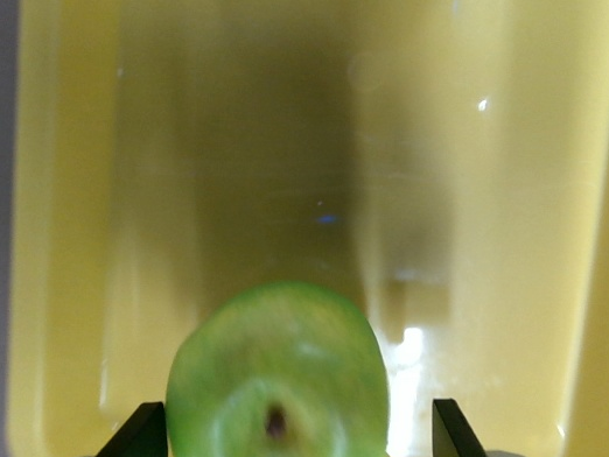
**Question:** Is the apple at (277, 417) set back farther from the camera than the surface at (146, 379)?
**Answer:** no

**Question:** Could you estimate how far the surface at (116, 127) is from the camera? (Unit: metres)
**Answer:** 0.199 m

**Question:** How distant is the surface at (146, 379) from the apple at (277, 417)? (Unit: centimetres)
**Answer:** 9.6 cm

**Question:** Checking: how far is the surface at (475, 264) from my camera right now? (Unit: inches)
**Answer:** 7.5 in

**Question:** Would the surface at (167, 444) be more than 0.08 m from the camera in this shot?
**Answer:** yes

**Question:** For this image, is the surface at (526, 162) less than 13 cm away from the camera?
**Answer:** no

